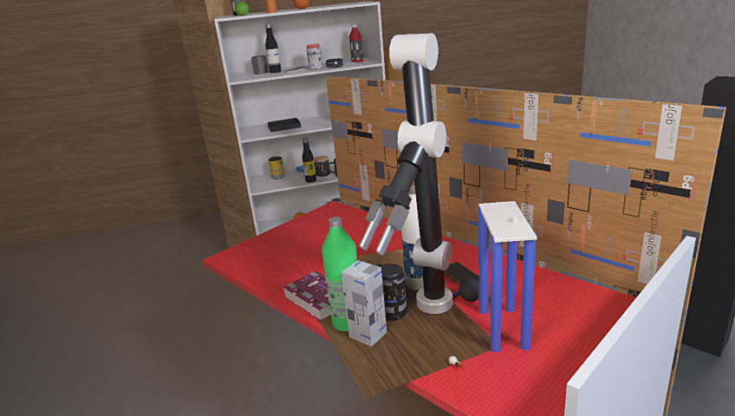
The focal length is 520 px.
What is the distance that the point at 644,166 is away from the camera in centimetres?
132.2

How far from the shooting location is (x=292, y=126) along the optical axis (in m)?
2.660

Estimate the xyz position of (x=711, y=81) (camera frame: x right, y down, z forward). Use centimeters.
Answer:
(120.9, -44.4, 181.6)

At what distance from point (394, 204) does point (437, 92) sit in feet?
2.443

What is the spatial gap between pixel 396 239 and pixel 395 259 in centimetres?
21.0

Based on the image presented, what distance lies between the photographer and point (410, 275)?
60.00 inches

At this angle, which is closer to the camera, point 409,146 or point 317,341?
point 409,146

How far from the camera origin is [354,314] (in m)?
1.306

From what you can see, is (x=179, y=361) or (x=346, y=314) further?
(x=179, y=361)

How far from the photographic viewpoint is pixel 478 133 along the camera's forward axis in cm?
164.2

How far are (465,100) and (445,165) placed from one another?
0.819ft

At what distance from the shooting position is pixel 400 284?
1.363m

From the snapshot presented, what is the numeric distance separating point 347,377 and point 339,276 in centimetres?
102.4

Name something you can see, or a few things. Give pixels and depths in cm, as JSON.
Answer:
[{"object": "jar", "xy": [393, 291], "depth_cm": 136.3}, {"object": "bottle", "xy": [334, 265], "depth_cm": 130.4}, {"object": "ball", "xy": [469, 289], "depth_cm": 142.1}, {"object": "book", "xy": [310, 295], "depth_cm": 149.6}]

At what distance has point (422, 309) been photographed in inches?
56.16

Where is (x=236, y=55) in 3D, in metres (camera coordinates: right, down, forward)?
(-0.676, -0.787, 2.657)

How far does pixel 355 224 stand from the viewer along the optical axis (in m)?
1.993

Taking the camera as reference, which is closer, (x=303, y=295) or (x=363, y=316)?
(x=363, y=316)
